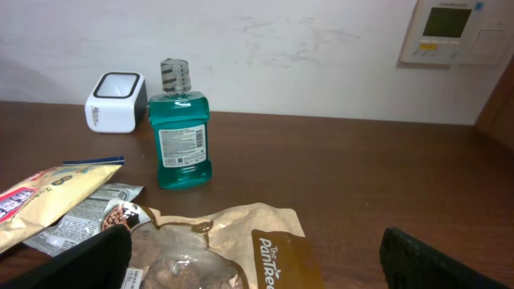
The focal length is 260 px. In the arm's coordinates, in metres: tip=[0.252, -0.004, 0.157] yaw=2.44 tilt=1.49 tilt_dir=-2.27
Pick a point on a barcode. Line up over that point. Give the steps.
Barcode: pixel (201, 131)
Spot straight below the gripper: below the picture
Error right in the picture: about -0.070 m
Error up in the picture: about 0.242 m
Picture right, in the arm's axes = (cos(yaw), sin(yaw)) = (cos(2.44), sin(2.44)) = (-0.764, 0.645)
Picture up, in the arm's axes = (-sin(yaw), cos(yaw)) = (-0.645, -0.764)
Move = error right * picture right + error up * picture up = -0.070 * (-0.764, 0.645) + 0.242 * (-0.645, -0.764) = (-0.103, -0.230) m
Goal = tip + move = (0.252, -0.004) + (-0.103, -0.230) = (0.149, -0.234) m
Distance to move = sqrt((-0.103)^2 + (-0.230)^2) = 0.252 m
Lined up already (within 0.02 m)? 0.252 >= 0.02, so no
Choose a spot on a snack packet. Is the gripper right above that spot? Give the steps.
Snack packet: pixel (42, 197)
Spot straight below the gripper: below the picture
Error right in the picture: about -0.217 m
Error up in the picture: about 0.137 m
Picture right, in the arm's axes = (cos(yaw), sin(yaw)) = (cos(2.44), sin(2.44)) = (-0.764, 0.645)
Picture up, in the arm's axes = (-sin(yaw), cos(yaw)) = (-0.645, -0.764)
Move = error right * picture right + error up * picture up = -0.217 * (-0.764, 0.645) + 0.137 * (-0.645, -0.764) = (0.077, -0.245) m
Goal = tip + move = (0.252, -0.004) + (0.077, -0.245) = (0.329, -0.249) m
Distance to move = sqrt(0.077^2 + (-0.245)^2) = 0.257 m
Lined up (within 0.02 m)? 0.257 >= 0.02, so no
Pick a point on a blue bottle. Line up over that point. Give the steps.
Blue bottle: pixel (179, 107)
Spot straight below the gripper: below the picture
Error right in the picture: about -0.092 m
Error up in the picture: about 0.230 m
Picture right, in the arm's axes = (cos(yaw), sin(yaw)) = (cos(2.44), sin(2.44)) = (-0.764, 0.645)
Picture up, in the arm's axes = (-sin(yaw), cos(yaw)) = (-0.645, -0.764)
Move = error right * picture right + error up * picture up = -0.092 * (-0.764, 0.645) + 0.230 * (-0.645, -0.764) = (-0.078, -0.235) m
Goal = tip + move = (0.252, -0.004) + (-0.078, -0.235) = (0.174, -0.239) m
Distance to move = sqrt((-0.078)^2 + (-0.235)^2) = 0.248 m
Lined up already (within 0.02 m)? 0.248 >= 0.02, so no
